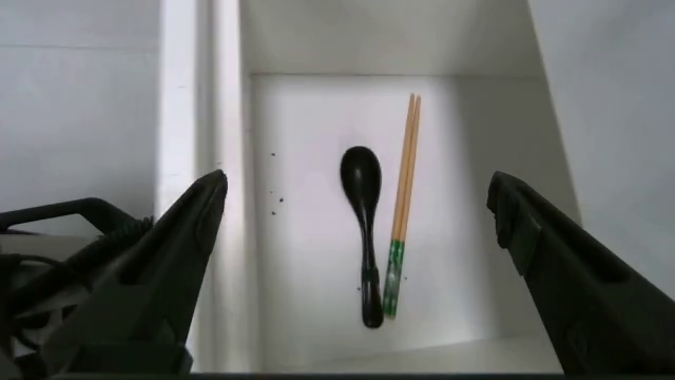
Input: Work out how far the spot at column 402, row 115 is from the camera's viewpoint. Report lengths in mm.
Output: 313
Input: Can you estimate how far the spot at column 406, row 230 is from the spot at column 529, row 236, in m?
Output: 0.193
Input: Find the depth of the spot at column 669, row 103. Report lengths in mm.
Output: 131
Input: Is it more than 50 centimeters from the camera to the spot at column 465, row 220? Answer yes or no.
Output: no
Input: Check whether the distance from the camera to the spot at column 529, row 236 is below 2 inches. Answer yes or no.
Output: no
